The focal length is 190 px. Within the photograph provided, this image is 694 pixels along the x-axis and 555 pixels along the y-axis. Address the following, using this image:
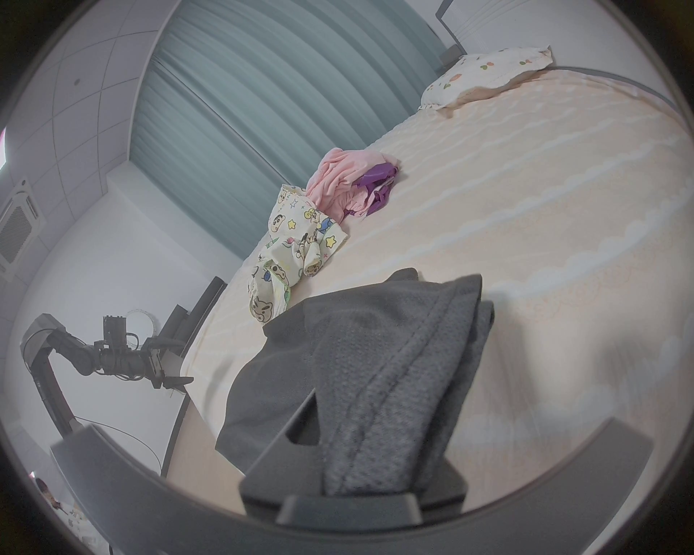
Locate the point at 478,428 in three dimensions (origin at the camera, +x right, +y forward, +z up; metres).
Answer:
(0.068, 0.068, -0.078)

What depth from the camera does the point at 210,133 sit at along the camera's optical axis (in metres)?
1.284

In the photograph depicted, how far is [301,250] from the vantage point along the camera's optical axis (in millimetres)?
327

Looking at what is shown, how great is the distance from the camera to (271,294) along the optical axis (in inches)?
10.63

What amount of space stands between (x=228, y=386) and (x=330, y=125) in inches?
65.54

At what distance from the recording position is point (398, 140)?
56.1cm

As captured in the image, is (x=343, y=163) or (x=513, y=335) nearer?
(x=513, y=335)

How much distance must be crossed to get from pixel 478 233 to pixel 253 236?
2.557m

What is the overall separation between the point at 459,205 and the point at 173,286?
318.5 centimetres

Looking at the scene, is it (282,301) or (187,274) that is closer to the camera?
(282,301)

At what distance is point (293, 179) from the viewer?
5.283 ft

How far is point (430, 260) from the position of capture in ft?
0.532

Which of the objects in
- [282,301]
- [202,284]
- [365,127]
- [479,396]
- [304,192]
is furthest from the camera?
[202,284]

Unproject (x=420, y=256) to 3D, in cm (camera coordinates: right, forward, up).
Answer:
(7.1, 17.4, 2.1)

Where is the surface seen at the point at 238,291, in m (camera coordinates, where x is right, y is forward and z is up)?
(-0.481, 0.760, -0.059)

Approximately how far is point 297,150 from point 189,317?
2.294 m

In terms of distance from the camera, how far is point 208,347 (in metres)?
0.577

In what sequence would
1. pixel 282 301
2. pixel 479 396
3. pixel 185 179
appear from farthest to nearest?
pixel 185 179 → pixel 282 301 → pixel 479 396

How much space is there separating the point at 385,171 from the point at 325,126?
137.9 cm

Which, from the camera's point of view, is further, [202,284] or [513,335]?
[202,284]

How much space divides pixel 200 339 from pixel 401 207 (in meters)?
1.104

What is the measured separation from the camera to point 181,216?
6.750ft

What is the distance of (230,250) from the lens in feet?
8.418
